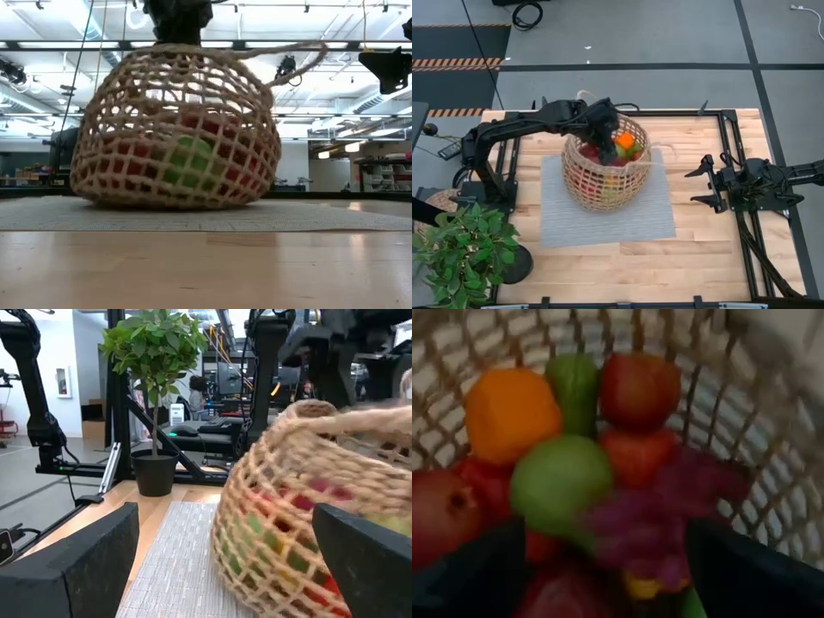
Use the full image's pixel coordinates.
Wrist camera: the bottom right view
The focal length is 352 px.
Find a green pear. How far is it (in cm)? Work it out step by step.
Pixel: (554, 475)
Endpoints: (524, 457), (590, 506)
Span in the image = √((590 - 524)² + (506 - 457)²) = 82 px
Actual span ≈ 5.0 cm
Distance = focal length × actual span / span in the image = 352 × 5.0 / 82 = 21.5 cm
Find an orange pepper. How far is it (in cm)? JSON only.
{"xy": [509, 411], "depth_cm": 23.2}
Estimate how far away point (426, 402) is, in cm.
24.5
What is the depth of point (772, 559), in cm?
7.6
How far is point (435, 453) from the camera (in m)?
0.271
